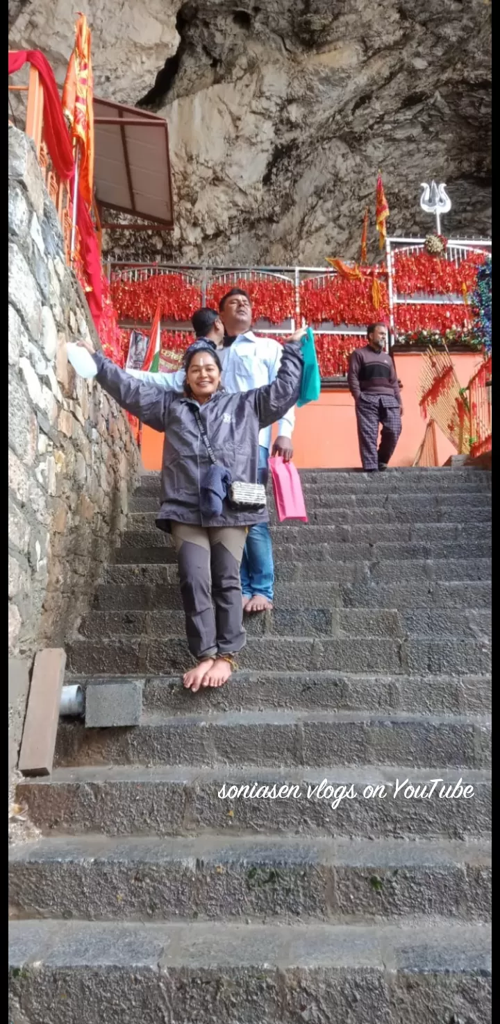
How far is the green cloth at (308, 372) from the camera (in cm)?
291.4
